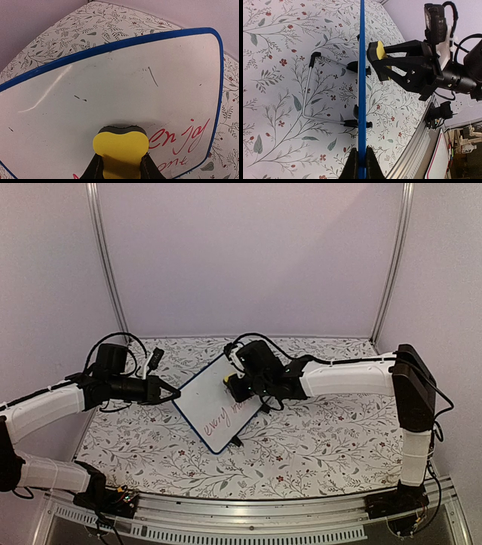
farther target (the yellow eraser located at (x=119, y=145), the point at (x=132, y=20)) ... point at (x=132, y=20)
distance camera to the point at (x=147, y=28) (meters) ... 0.368
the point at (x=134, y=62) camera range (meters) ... 0.089
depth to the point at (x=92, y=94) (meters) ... 0.091
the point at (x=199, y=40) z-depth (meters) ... 0.091
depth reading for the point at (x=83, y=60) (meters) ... 0.083
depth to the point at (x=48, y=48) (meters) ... 0.352
